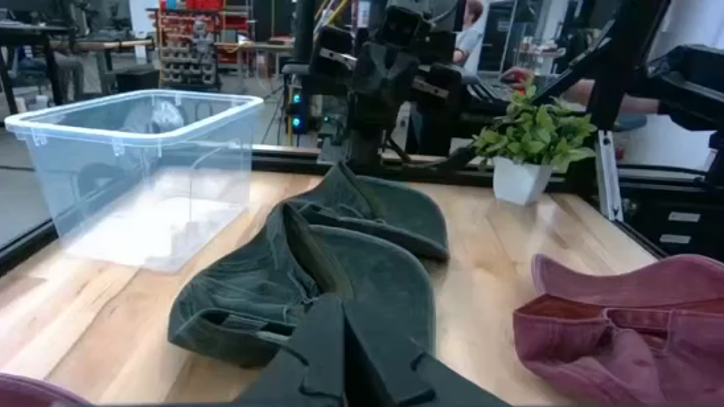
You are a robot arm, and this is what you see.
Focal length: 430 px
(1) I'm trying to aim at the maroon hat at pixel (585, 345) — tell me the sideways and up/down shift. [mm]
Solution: I'd say 226 mm to the right and 150 mm down.
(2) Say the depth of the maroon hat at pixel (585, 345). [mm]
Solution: 360 mm.
